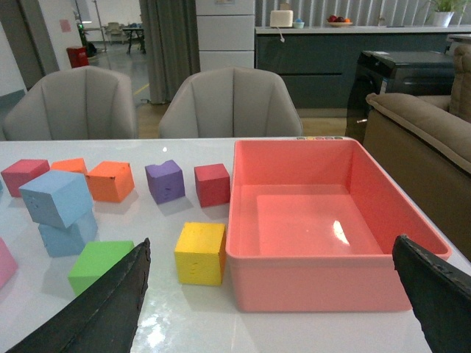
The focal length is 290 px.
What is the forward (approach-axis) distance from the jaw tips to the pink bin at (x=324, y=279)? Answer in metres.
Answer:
Still 0.154 m.
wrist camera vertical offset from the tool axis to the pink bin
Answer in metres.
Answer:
A correction of 0.193 m down.
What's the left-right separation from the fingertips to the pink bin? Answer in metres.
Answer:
0.091 m to the right.
